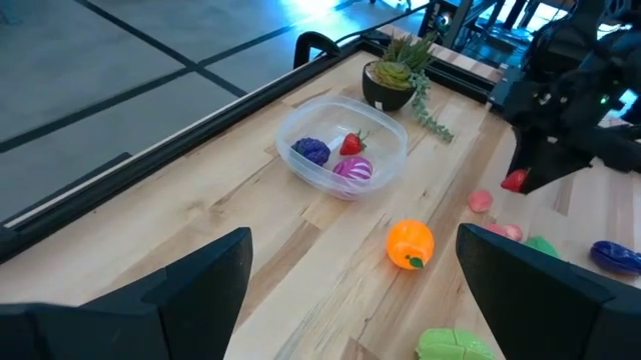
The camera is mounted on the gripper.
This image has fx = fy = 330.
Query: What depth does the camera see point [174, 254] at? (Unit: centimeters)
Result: 35 centimetres
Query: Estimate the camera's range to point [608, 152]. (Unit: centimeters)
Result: 33 centimetres
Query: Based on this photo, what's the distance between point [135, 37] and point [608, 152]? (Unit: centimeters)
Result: 271 centimetres
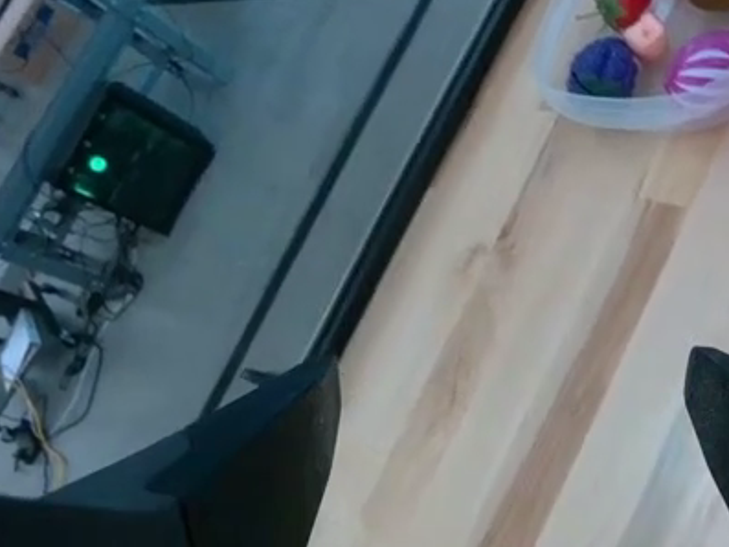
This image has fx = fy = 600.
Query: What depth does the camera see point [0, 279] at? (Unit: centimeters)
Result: 314 centimetres
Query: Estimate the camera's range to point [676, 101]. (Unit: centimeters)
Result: 33 centimetres
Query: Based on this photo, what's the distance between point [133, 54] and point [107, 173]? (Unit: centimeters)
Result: 76 centimetres
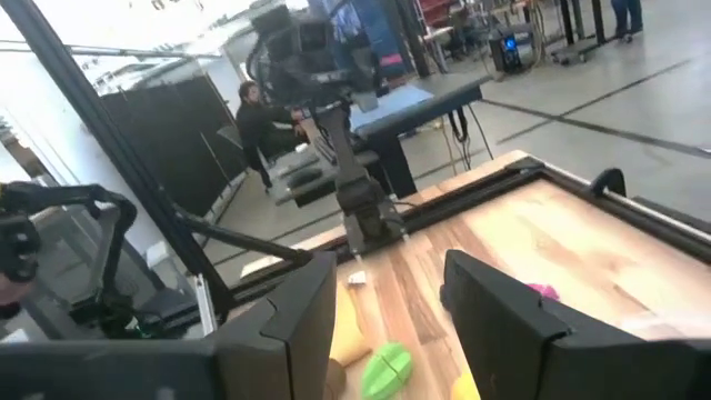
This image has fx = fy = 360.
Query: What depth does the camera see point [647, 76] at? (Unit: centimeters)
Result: 317 centimetres
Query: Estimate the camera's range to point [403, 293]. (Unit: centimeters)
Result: 61 centimetres
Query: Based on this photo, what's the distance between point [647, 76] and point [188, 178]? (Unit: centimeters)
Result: 463 centimetres
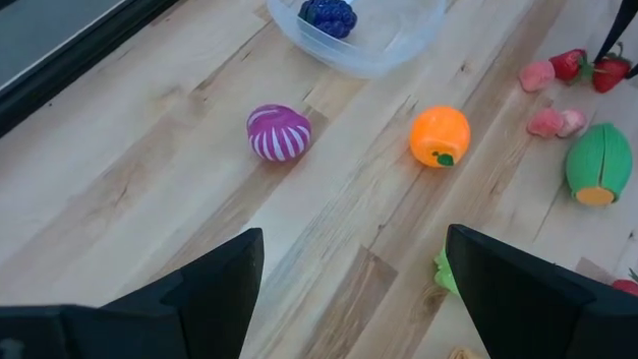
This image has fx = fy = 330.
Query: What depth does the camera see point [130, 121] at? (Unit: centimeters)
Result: 31 centimetres
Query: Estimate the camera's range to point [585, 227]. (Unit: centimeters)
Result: 31 centimetres
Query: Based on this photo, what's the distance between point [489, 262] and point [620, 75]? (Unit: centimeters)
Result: 41 centimetres
